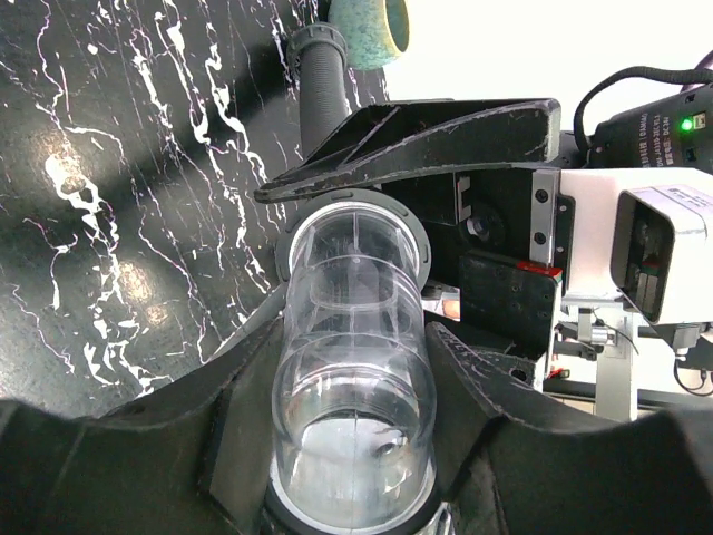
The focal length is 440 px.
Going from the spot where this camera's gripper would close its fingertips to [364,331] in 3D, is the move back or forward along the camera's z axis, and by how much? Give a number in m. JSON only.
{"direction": "back", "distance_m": 0.031}

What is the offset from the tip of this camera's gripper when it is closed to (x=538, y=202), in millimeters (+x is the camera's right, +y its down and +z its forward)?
(81, -50, 41)

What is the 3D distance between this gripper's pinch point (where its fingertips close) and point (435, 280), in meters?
0.120

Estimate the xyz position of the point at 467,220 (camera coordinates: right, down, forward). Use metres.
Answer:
(0.057, -0.027, 0.228)

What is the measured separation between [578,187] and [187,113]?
321 millimetres

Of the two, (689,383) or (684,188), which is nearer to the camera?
(684,188)

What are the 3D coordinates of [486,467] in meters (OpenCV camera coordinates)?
(0.021, 0.032, 0.071)

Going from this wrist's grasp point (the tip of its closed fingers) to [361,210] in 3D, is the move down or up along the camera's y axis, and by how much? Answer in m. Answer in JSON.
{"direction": "up", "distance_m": 0.044}

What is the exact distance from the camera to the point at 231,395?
82mm

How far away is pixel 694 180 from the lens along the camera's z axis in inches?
6.61

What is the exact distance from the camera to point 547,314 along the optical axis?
0.660 ft

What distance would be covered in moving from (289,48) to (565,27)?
0.426 meters

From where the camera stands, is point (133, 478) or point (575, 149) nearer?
point (133, 478)

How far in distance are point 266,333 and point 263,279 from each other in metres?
0.346

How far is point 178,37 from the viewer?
36.1 centimetres

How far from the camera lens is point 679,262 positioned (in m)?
0.144

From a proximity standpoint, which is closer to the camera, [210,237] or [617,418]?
[210,237]

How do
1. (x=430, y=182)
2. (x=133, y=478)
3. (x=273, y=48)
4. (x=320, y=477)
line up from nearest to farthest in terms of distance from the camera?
(x=133, y=478)
(x=320, y=477)
(x=430, y=182)
(x=273, y=48)

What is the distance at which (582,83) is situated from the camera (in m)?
0.666

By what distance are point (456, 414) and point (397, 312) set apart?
42 mm

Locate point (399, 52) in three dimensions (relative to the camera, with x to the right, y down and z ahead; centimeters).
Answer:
(5.4, -28.5, 56.2)

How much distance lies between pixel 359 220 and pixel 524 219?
8.4 cm

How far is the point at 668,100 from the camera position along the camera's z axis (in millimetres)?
205

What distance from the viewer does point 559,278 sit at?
7.74 inches

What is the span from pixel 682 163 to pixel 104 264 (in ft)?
1.149

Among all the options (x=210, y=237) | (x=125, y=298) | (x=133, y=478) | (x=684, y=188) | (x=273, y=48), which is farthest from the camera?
(x=273, y=48)

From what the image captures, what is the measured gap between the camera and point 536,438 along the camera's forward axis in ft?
0.171
